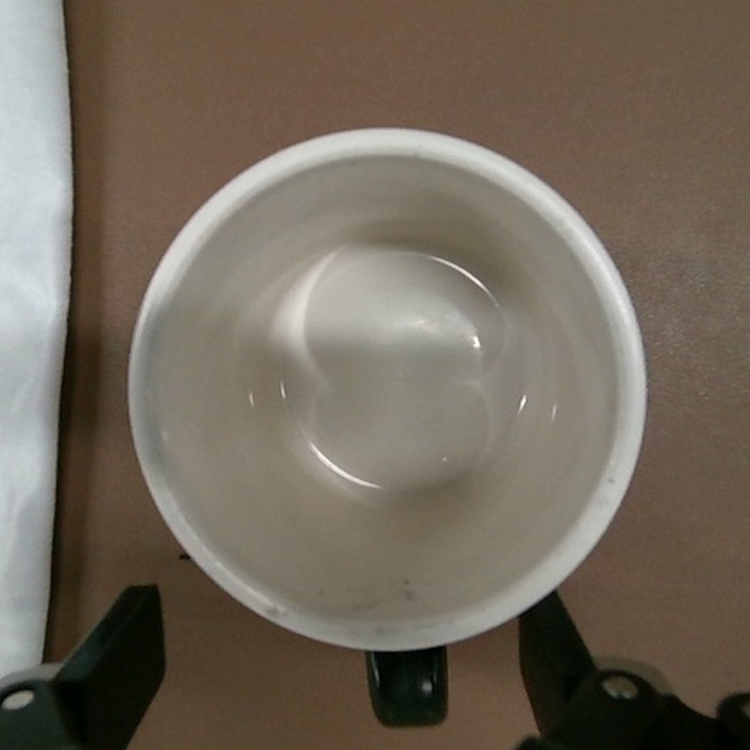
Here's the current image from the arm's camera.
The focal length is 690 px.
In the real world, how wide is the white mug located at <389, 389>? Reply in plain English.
The span of the white mug located at <389, 389> from edge to edge is 9.4 centimeters.

